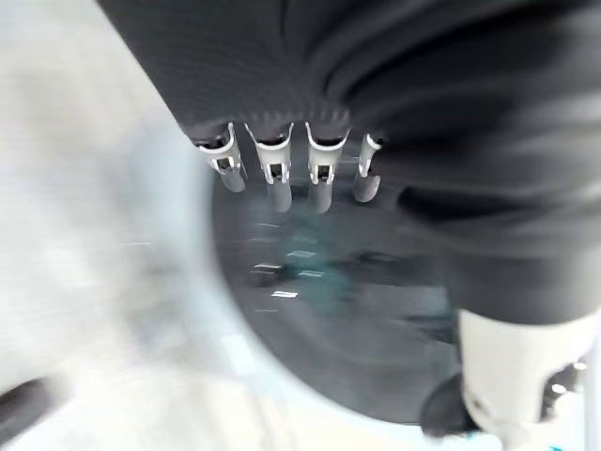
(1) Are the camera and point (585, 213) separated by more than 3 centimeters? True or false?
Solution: True
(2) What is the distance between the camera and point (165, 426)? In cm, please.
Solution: Its depth is about 59.5 centimeters.
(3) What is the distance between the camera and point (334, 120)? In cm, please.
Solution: 7.4 centimeters from the camera.
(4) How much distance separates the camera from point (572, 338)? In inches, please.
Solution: The camera is 3.1 inches from point (572, 338).
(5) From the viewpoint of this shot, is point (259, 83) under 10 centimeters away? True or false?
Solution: True
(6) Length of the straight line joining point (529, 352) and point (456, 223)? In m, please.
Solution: Just about 0.075 meters.
